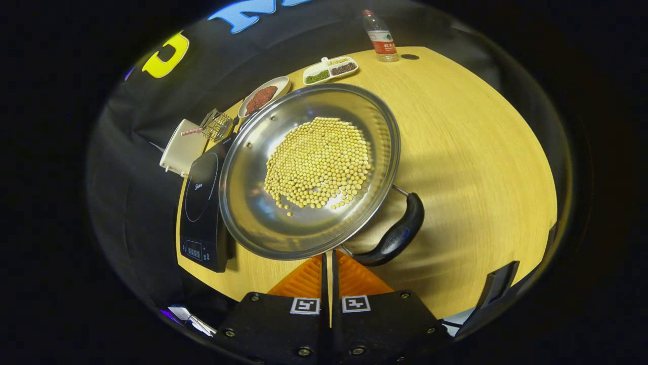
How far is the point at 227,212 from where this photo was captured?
0.214 metres

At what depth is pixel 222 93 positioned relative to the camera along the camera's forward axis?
0.489m

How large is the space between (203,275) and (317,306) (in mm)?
490

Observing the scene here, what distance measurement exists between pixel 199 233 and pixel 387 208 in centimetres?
38.7

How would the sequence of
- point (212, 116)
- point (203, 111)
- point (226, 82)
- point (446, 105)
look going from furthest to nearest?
1. point (203, 111)
2. point (226, 82)
3. point (212, 116)
4. point (446, 105)

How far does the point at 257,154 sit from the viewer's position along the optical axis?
0.277m

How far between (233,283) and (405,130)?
474mm

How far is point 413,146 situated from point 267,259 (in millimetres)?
311

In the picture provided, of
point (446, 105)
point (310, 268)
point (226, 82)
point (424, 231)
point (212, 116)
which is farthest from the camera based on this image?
point (226, 82)

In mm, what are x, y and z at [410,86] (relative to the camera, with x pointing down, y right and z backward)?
(-233, 176, -238)

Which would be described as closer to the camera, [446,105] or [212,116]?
[446,105]

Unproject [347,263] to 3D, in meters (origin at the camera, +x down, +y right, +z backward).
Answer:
(0.070, 0.018, -0.116)

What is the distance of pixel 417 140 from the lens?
204 mm

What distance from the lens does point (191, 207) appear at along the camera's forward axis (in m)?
0.323

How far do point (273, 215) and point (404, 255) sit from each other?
18.7 cm

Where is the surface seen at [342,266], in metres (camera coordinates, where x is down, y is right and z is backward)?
(0.071, 0.013, -0.112)

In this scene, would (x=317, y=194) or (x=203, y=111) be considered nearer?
(x=317, y=194)

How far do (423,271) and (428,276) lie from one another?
0.037 feet

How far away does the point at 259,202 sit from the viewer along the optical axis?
24.4cm

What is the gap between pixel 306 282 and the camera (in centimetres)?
9.2

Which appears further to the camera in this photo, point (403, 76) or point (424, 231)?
point (403, 76)

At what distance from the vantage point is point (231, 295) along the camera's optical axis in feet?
0.808

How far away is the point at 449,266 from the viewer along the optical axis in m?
0.129
